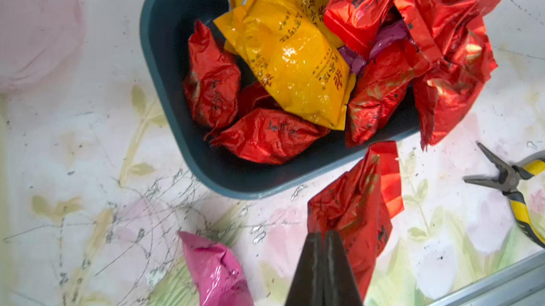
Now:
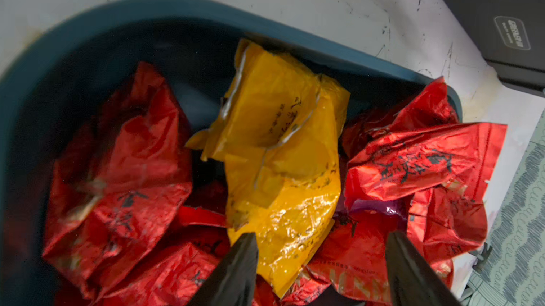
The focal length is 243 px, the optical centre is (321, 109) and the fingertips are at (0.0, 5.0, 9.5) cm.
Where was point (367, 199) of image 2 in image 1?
[365, 30]
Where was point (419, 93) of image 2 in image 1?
out of view
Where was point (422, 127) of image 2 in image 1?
out of view
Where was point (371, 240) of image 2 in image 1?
[391, 56]
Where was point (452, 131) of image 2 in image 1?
out of view
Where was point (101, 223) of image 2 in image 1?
[208, 101]
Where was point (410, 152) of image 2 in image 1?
out of view
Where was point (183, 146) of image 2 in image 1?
[223, 49]
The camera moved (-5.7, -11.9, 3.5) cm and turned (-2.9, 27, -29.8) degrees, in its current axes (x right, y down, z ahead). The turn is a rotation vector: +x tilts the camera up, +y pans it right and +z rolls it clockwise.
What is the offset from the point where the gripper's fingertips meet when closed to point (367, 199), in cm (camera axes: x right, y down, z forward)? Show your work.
In image 1: (365, 30)
Lens distortion: small
With the camera's turn undone = (365, 30) rotated by (2.9, -27, 29.8) degrees = (291, 21)
Parallax in y = 21 - 199 = -178 px
Pixels from centre = 21 - 109 = -88 px
Depth = (focal length * move down - pixels from centre * move ahead) / parallax = (243 * (-11.9) - (-88) * 3.5) / (-178) = (-2891.7 - (-308)) / (-178) = -2583.7 / (-178) = 14.5 cm
Right of the camera ~ 2.7 cm
Down from the camera ~ 5.0 cm
Offset = (right, down, depth) - fingertips = (2.7, 5.0, 14.5) - (0.0, 5.0, 9.5) = (2.7, 0.0, 5.0) cm
If I closed now, would that point be between the fingertips? no
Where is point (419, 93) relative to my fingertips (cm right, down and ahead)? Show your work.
In image 1: out of view, so can't triangulate
Estimated depth ~ 13.6 cm
Right of the camera = (x - centre x) * depth / focal length = (419 - 321) * 13.6 / 243 = 5.5 cm
Down from the camera = (y - centre y) * depth / focal length = (93 - 109) * 13.6 / 243 = -0.9 cm
Offset = (right, down, depth) - fingertips = (5.5, -0.9, 13.6) - (0.0, 5.0, 9.5) = (5.5, -5.9, 4.1) cm
If I closed now, would that point be between the fingertips? no
